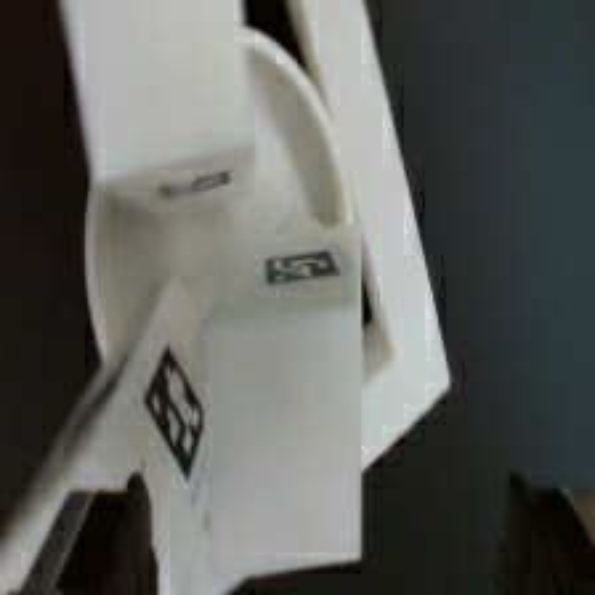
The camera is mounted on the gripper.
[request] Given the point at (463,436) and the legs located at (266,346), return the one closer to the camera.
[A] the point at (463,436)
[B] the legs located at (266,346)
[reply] [B] the legs located at (266,346)
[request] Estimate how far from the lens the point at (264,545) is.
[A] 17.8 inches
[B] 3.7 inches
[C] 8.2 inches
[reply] [B] 3.7 inches
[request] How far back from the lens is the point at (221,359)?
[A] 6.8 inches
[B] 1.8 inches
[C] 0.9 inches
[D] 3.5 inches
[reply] [D] 3.5 inches
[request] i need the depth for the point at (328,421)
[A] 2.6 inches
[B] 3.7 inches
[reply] [B] 3.7 inches
